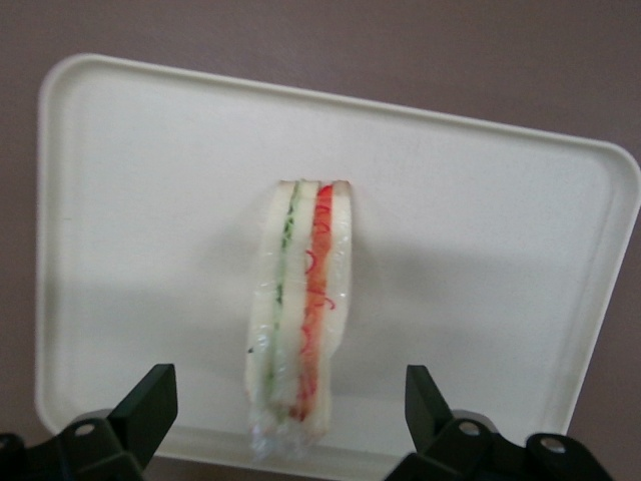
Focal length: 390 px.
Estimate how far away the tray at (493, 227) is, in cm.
26.9
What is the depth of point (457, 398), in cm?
28.4
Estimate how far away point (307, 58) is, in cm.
24.0
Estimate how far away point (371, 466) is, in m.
0.295
